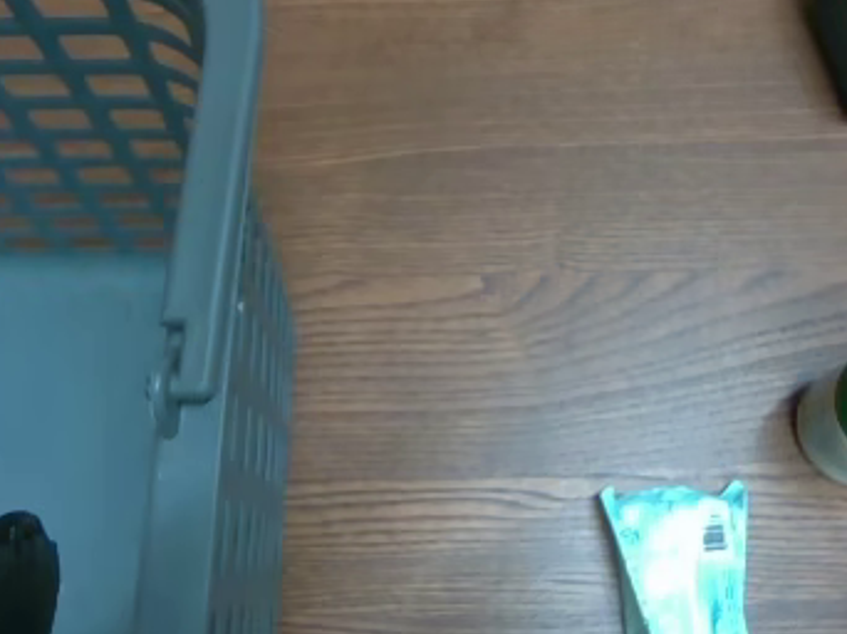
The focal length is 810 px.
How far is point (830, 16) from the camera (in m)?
0.532
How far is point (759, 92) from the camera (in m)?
0.545
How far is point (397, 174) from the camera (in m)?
0.524
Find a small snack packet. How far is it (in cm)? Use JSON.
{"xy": [674, 523], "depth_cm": 42.6}
